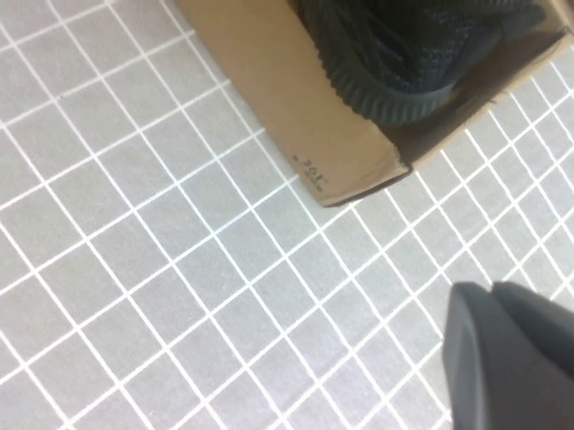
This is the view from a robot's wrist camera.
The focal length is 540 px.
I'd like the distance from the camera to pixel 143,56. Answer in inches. 16.7 in from the camera.
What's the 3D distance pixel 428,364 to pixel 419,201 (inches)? It comes to 5.7 in.
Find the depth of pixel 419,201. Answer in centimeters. Roughly 49.5 cm from the viewpoint.
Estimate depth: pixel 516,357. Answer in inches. Approximately 3.3 in.
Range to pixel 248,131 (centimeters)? It's about 44.5 cm away.
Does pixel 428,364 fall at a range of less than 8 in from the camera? No.
